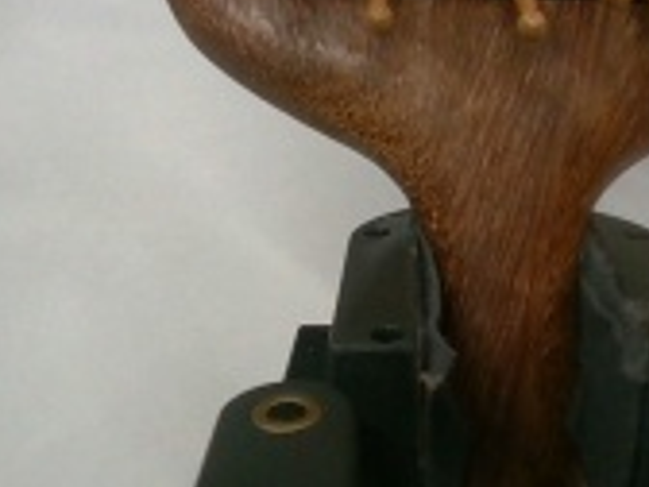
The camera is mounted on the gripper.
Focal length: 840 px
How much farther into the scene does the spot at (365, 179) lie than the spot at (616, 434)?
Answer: 17.2 centimetres, approximately.
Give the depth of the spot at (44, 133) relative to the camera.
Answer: 26.6 centimetres or so.
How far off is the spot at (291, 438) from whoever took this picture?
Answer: Roughly 6.7 centimetres from the viewpoint.
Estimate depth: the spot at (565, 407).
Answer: The camera is 8.5 centimetres from the spot at (565, 407).
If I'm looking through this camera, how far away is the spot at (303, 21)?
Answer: It's about 8.1 centimetres away.
